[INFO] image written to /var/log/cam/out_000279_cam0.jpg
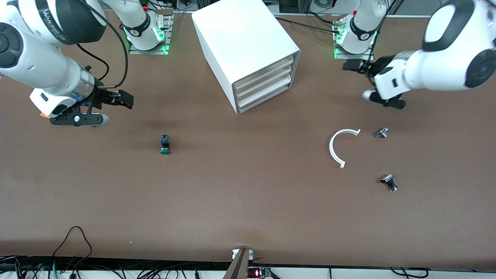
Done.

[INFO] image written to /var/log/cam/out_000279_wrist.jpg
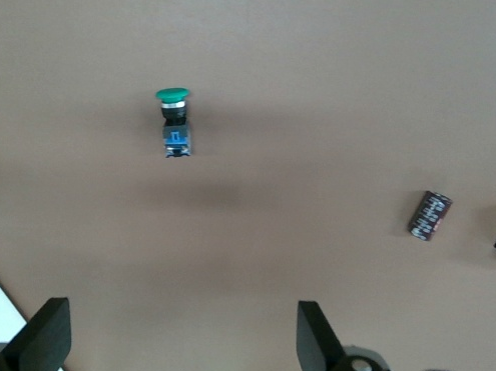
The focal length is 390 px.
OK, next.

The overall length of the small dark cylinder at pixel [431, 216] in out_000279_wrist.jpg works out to 6.4 centimetres.
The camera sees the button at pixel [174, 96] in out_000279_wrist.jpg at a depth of 44.0 centimetres.
